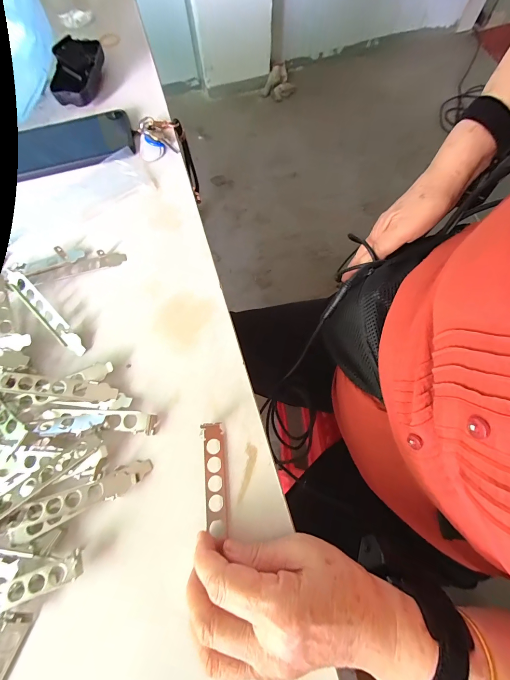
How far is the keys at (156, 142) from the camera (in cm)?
38.2
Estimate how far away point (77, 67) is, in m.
0.386
